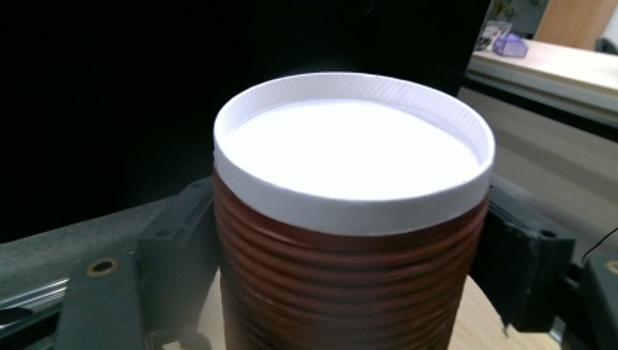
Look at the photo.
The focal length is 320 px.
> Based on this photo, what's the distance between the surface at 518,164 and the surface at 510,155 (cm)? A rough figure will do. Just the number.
5
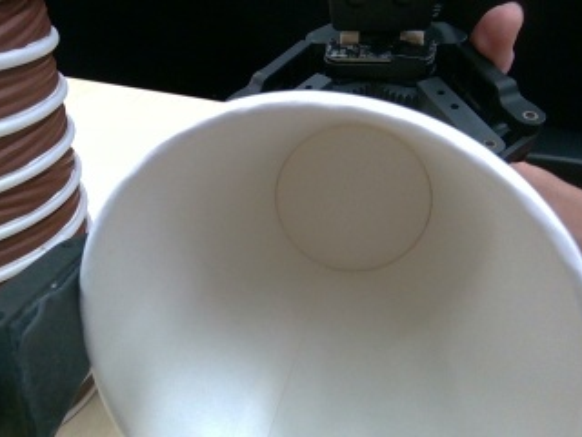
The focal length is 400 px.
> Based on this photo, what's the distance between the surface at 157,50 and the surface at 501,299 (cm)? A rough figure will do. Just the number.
64
